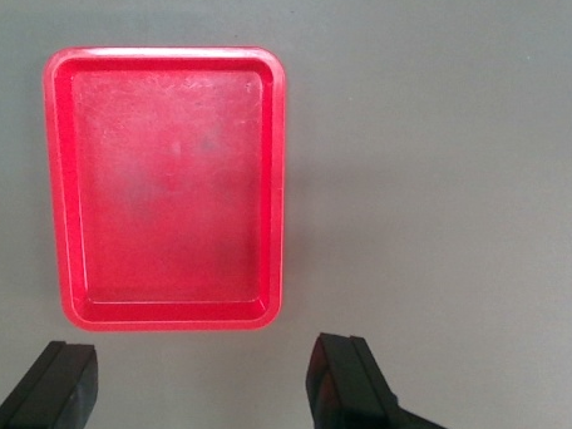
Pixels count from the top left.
narrower than 5 inches, the red tray? Answer yes or no.
No.
How far from the camera would you say the red tray is?
~22.9 inches.
